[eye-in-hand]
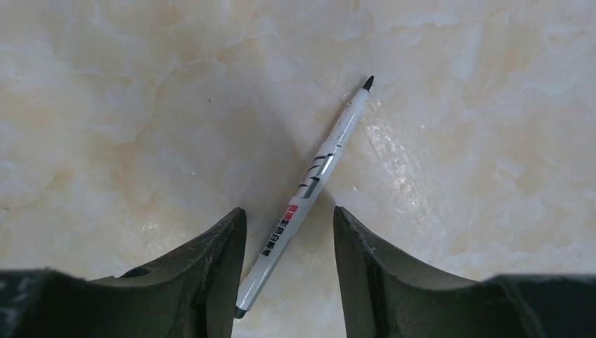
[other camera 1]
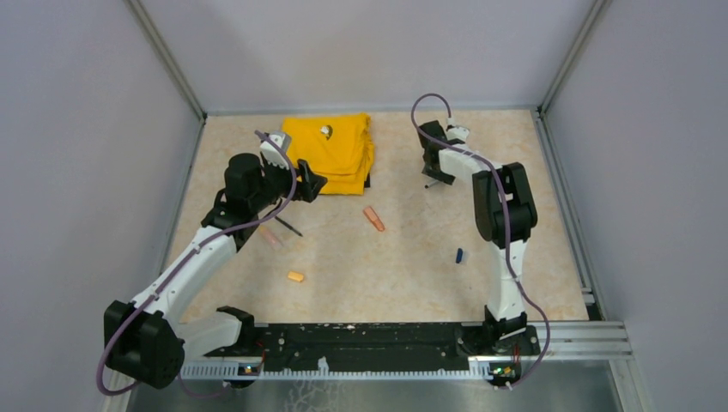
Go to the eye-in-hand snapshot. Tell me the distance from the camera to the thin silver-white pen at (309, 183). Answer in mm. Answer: approximately 144 millimeters
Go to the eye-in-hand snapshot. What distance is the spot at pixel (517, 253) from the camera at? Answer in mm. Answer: approximately 164 millimeters
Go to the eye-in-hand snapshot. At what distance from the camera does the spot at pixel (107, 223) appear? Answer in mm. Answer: approximately 150 millimeters
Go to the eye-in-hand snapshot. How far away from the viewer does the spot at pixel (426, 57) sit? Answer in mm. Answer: approximately 139 millimeters
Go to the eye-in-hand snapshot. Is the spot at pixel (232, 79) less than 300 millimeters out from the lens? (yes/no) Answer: yes
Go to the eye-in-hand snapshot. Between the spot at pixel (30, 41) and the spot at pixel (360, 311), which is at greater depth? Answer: the spot at pixel (30, 41)
